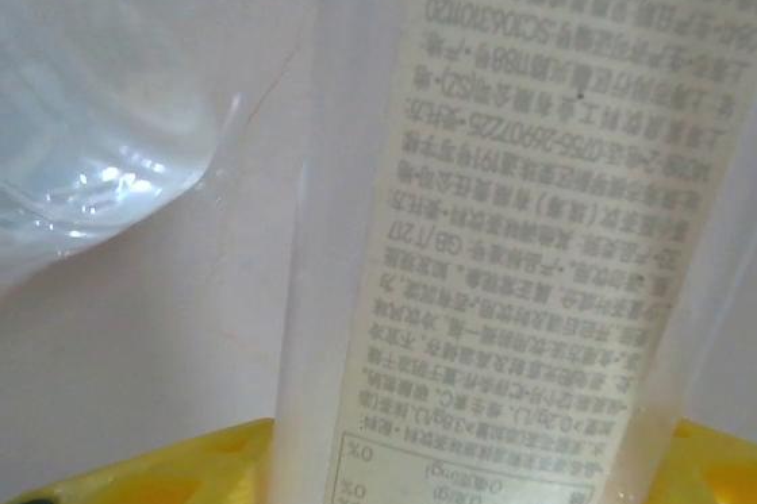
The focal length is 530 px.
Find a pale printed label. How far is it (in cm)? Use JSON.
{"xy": [584, 57], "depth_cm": 4.8}
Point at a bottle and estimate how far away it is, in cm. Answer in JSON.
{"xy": [110, 134], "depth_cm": 10.2}
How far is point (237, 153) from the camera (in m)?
0.156
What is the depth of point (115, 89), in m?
0.101
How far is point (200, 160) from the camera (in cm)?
11.3
